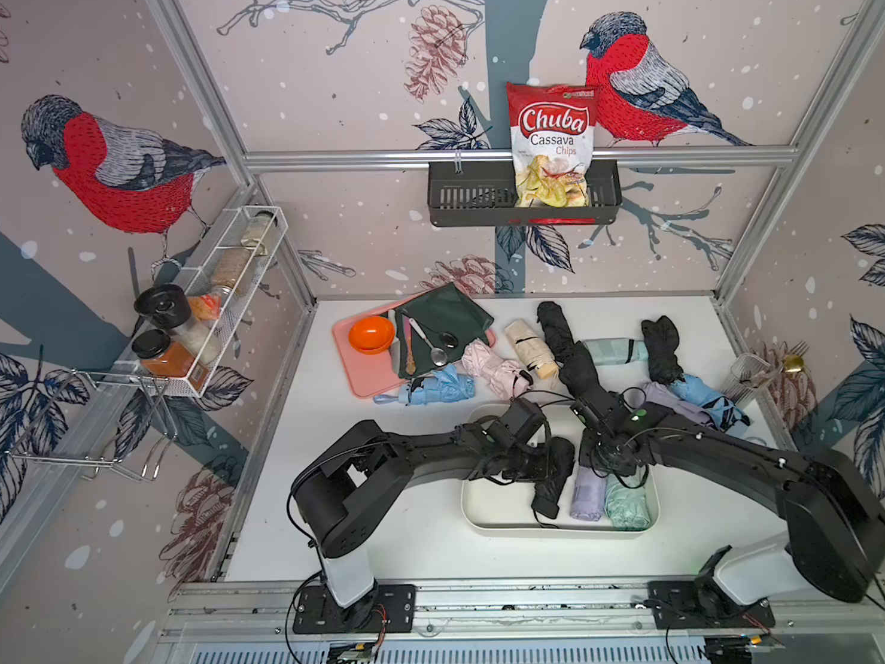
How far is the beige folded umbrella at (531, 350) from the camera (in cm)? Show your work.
Edge pixels: (509, 323), (553, 378)
Physical size ≈ 18.3 cm
Size in the image = √((553 - 509)² + (378 - 323)²) = 70 px
Focal length ≈ 430 px
Depth = focal length · physical size / size in the image = 430 · 18.3 / 70 = 112.4 cm
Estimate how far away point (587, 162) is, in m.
0.867
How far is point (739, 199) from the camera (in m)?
1.082
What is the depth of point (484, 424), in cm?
73.1
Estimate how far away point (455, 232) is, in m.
1.140
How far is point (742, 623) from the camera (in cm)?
72.6
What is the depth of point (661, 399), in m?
0.964
